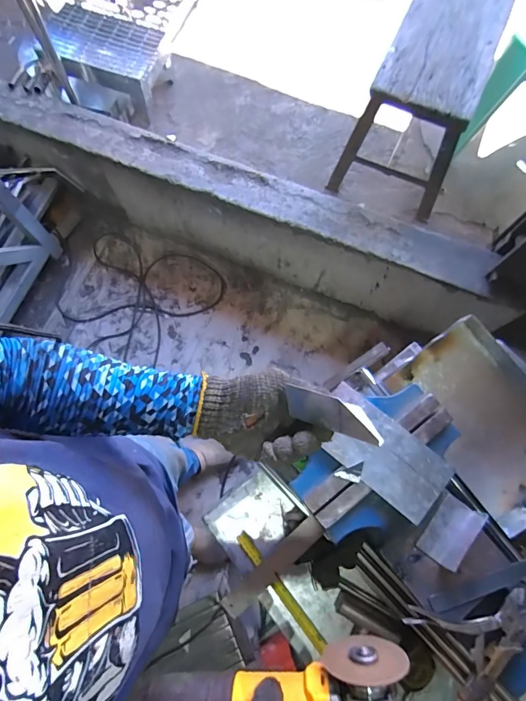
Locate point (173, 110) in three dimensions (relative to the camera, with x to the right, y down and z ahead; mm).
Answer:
(-314, -831, 1388)

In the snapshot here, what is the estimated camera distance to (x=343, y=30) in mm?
1532

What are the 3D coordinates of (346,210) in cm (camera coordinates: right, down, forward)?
(24.1, -40.5, 115.9)

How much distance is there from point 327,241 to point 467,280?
1.323 ft

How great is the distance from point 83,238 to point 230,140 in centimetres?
68.0

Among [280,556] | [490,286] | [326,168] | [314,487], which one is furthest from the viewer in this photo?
[326,168]

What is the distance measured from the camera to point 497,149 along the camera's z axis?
1343mm

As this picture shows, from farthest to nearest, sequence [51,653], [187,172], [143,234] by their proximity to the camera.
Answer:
[143,234] > [187,172] > [51,653]

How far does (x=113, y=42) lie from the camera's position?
1.259 m

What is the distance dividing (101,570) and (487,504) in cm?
75.3

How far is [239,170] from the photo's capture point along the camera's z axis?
47.20 inches

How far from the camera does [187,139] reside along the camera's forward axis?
1.365 meters

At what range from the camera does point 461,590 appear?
1.907 ft

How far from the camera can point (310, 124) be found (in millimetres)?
1377

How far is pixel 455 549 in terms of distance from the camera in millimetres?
588

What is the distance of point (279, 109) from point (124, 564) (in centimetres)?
148.6

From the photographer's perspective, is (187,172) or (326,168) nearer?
(187,172)

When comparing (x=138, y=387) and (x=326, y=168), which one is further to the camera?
(x=326, y=168)

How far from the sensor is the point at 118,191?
1362mm

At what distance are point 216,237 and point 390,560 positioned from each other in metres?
1.128

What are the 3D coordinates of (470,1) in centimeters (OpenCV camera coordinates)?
(50.7, -85.1, 100.2)

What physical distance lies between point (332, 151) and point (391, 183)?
0.229m
